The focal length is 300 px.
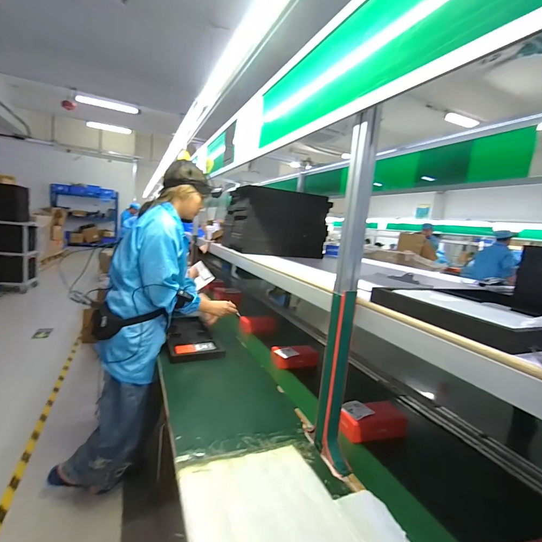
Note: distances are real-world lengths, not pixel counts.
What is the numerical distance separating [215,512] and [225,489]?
1.87 inches

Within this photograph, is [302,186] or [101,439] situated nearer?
[101,439]

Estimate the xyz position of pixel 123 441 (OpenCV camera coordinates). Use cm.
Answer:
(-61.1, 70.2, 122.3)

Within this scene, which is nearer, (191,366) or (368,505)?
(368,505)

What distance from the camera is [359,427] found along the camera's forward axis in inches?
33.26

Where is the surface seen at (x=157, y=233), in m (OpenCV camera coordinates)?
(-0.457, -0.149, 1.197)

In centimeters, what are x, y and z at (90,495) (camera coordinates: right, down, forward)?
(-85.6, 106.1, 140.0)

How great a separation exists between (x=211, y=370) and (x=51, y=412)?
142.9 centimetres

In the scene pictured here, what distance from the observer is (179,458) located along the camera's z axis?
71.3cm

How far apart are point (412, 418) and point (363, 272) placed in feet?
1.75

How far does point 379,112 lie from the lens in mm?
656

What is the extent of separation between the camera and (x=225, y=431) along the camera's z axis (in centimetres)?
85.0

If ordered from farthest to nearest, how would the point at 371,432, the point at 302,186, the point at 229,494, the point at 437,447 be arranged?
the point at 302,186
the point at 437,447
the point at 371,432
the point at 229,494

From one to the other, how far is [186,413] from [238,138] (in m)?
1.20

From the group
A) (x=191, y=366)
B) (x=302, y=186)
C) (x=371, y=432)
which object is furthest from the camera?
(x=302, y=186)

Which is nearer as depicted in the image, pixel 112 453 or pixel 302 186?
pixel 112 453

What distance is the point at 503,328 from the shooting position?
1.550 ft

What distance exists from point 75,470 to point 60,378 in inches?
50.19

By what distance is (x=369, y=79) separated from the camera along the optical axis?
3.806 ft

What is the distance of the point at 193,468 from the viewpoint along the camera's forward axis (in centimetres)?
68.1

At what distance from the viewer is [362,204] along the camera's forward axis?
0.69 metres

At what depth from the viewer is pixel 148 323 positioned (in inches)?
49.15

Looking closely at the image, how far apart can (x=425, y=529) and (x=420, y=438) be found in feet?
1.35
